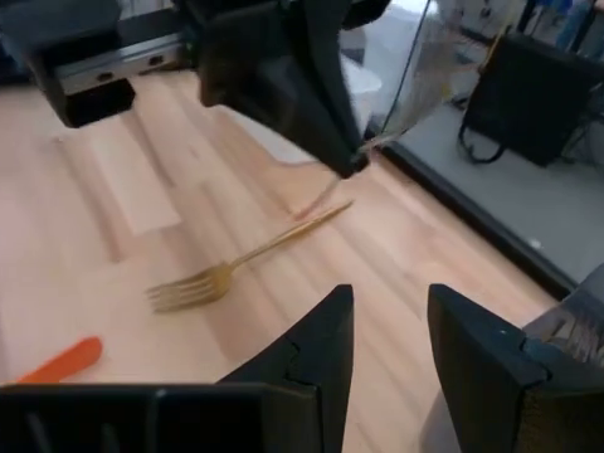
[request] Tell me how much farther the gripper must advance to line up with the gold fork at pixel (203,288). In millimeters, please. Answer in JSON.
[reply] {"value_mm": 173}
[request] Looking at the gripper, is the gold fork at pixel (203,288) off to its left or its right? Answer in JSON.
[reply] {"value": "left"}
